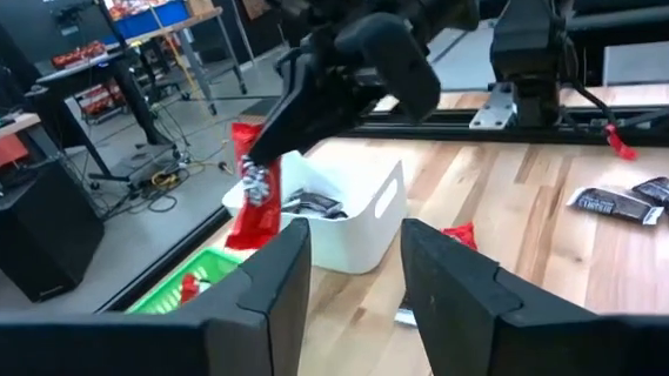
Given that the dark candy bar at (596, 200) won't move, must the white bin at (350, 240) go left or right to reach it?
right
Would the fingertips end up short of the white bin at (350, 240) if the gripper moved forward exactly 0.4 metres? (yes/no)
no
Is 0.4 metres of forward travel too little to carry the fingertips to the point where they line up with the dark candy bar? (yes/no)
no
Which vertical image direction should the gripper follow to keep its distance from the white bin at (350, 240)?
up
